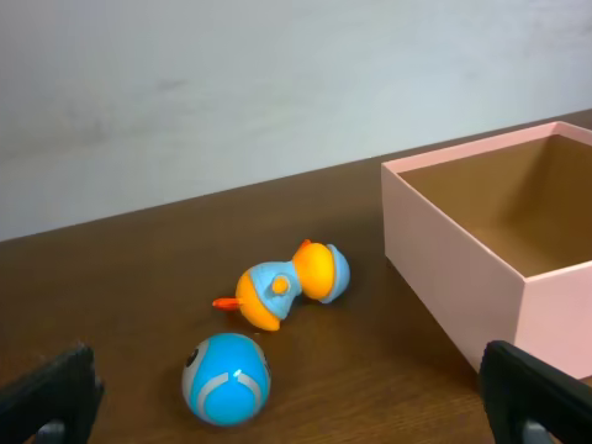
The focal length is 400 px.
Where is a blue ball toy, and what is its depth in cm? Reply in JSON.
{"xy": [226, 378], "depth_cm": 24.8}
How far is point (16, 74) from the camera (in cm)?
50.3
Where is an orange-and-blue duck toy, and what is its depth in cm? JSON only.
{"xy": [292, 283], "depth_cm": 33.8}
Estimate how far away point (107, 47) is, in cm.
50.8
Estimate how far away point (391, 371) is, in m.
0.294
